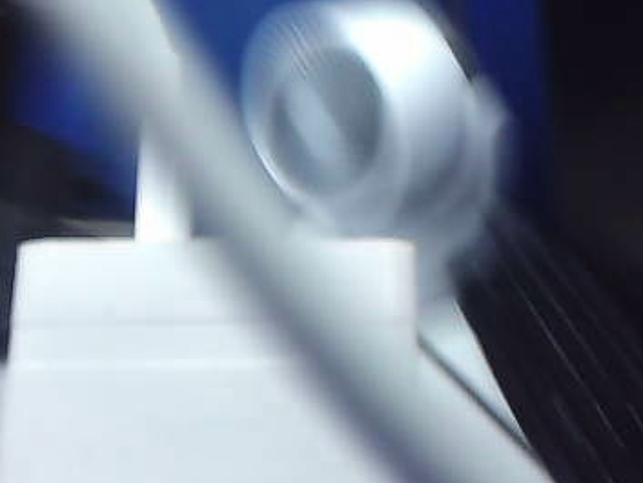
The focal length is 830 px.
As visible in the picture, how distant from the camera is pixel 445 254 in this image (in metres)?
0.832

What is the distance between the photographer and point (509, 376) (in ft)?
2.125

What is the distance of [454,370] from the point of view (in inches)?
27.39

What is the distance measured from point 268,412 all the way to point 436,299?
0.710 m

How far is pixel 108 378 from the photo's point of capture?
7.8cm

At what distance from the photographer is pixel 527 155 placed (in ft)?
2.804

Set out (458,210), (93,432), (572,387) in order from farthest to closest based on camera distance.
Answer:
1. (458,210)
2. (572,387)
3. (93,432)

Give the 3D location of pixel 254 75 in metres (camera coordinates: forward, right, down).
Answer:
(0.819, -0.068, -0.166)

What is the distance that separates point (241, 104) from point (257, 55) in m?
0.055

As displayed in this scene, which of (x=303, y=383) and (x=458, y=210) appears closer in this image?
(x=303, y=383)

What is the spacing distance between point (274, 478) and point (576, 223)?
21.44 inches

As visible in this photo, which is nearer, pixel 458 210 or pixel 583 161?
pixel 583 161

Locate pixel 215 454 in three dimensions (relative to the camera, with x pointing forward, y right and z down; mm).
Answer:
(78, -10, 19)

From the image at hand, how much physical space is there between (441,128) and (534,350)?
206 mm

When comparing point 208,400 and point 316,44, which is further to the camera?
point 316,44

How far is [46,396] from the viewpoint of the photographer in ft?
0.250

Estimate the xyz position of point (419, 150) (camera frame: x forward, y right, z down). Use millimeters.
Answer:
(725, 87, -80)

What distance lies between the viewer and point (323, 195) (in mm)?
779

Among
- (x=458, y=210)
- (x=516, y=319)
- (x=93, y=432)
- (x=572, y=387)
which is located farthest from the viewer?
(x=458, y=210)

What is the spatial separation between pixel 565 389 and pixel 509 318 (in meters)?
0.095

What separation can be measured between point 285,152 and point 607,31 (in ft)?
1.301

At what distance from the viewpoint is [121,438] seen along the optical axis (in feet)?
0.253

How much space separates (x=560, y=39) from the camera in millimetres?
492
